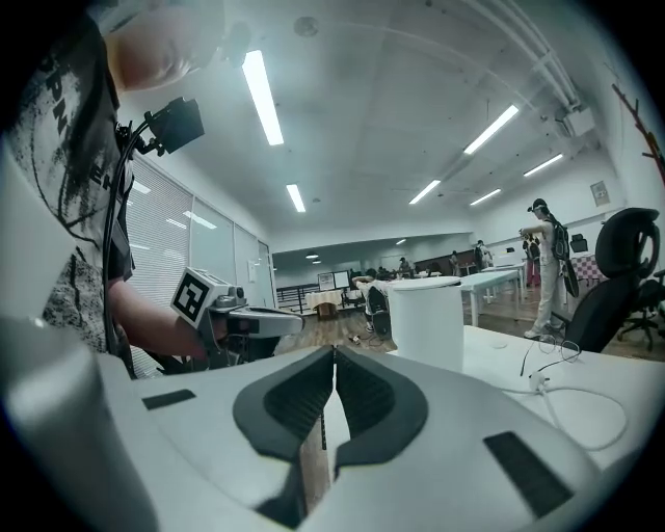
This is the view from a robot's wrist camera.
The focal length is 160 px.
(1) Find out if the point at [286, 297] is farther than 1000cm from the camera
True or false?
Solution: False
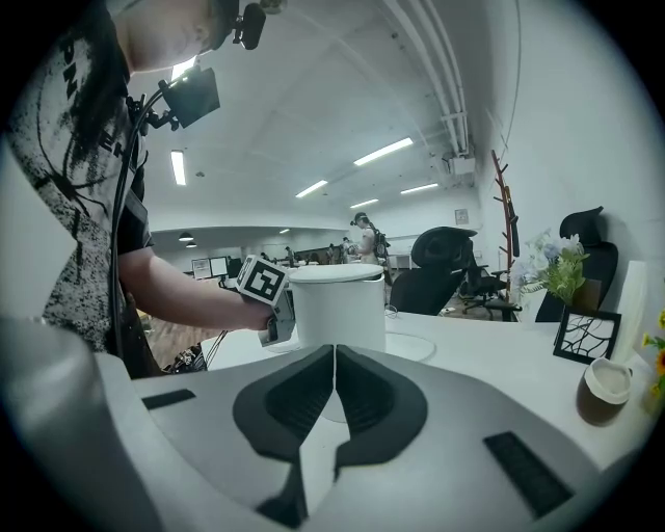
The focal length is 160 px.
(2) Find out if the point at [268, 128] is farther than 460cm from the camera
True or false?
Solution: False
